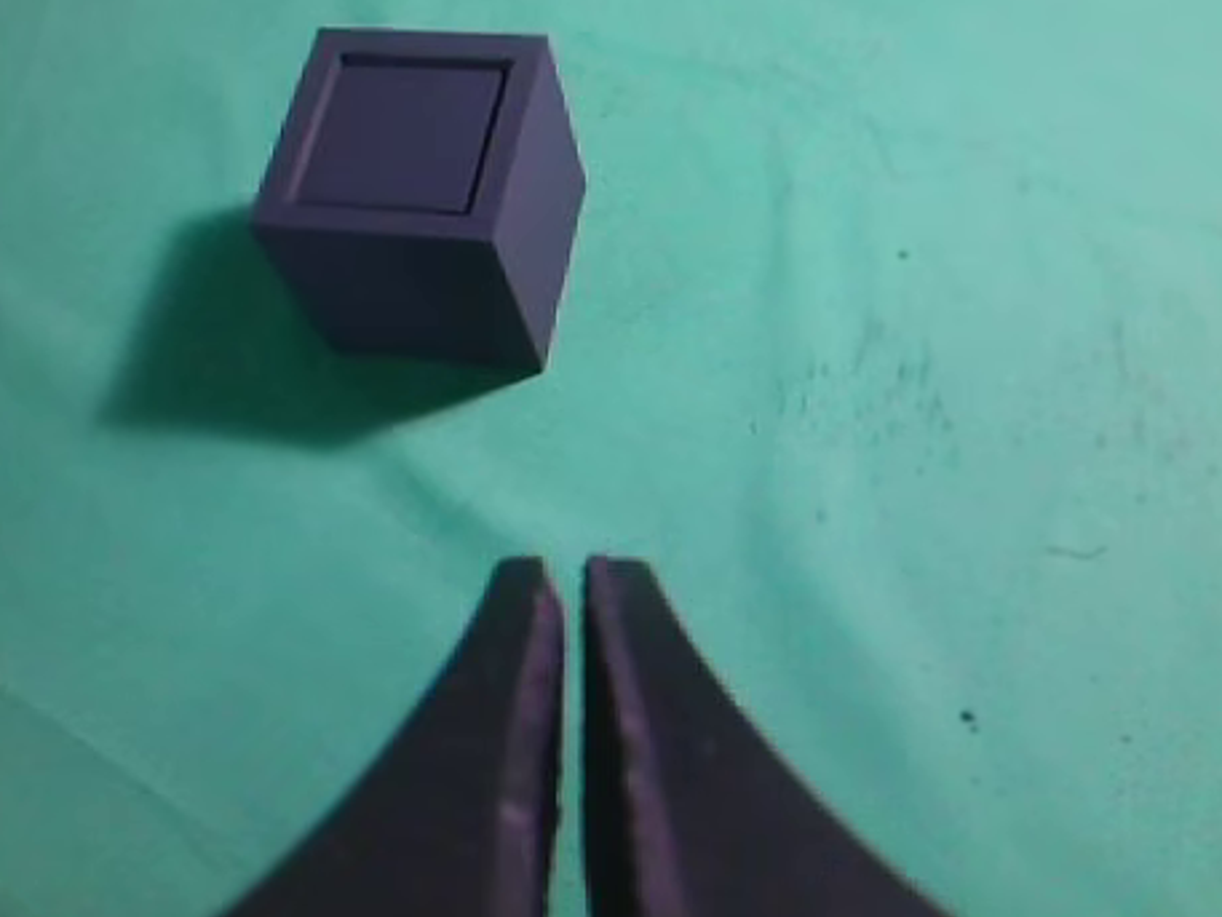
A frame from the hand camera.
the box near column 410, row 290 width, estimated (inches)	4.4
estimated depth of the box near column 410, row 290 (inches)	16.7
